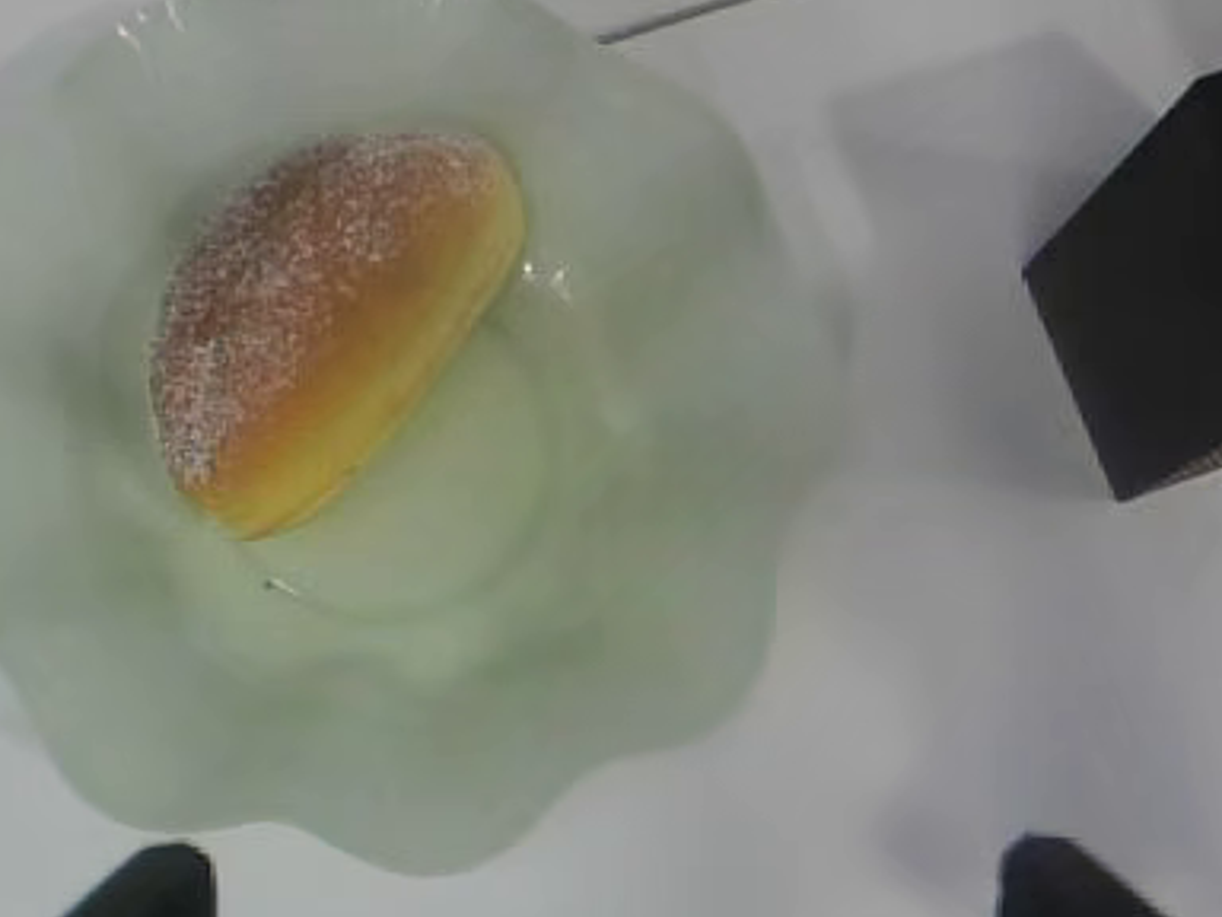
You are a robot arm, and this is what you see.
Hey, how wide's the sugar-dusted golden bread roll? Round it. About 6 centimeters
how long is the sugar-dusted golden bread roll actually, not in the image
Round it. About 11 centimeters
the depth at the sugar-dusted golden bread roll? Round it. About 36 centimeters
